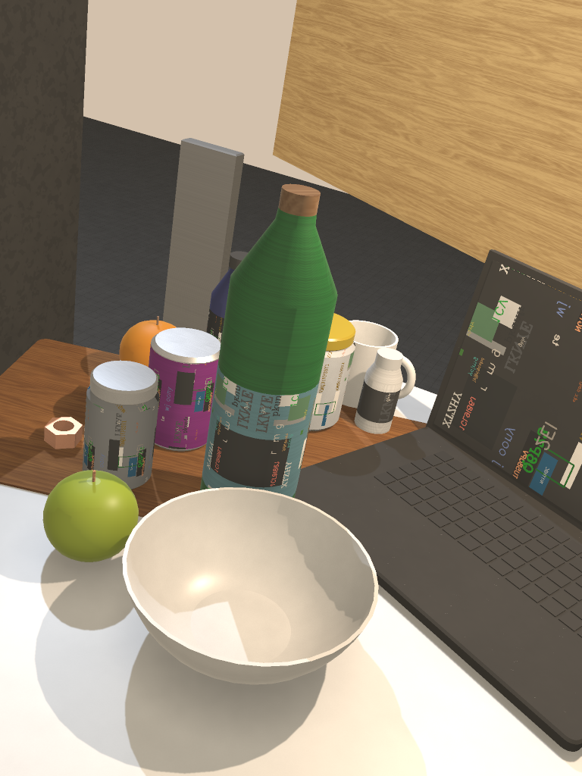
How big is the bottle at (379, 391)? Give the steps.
Physical span ≈ 10.1 cm
Edge pixels: (369, 432), (391, 349)
Span in the image = √((391 − 369)² + (432 − 349)²) = 86 px
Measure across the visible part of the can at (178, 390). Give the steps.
Physical span ≈ 12.5 cm
Edge pixels: (170, 449), (187, 328)
Span in the image = √((187 − 170)² + (449 − 328)²) = 122 px
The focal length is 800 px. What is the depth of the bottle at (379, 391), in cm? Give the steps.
Depth = focal length × physical span ÷ span in the image = 800 × 10.1 ÷ 86 = 94.0 cm
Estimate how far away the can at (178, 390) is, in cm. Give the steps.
Depth = focal length × physical span ÷ span in the image = 800 × 12.5 ÷ 122 = 82.0 cm
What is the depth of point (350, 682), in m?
0.600
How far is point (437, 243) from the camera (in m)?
4.764
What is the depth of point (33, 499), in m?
0.723
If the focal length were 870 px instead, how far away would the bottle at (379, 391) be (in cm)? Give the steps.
Depth = focal length × physical span ÷ span in the image = 870 × 10.1 ÷ 86 = 102.2 cm
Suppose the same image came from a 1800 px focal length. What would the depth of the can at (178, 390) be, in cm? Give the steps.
Depth = focal length × physical span ÷ span in the image = 1800 × 12.5 ÷ 122 = 184.4 cm
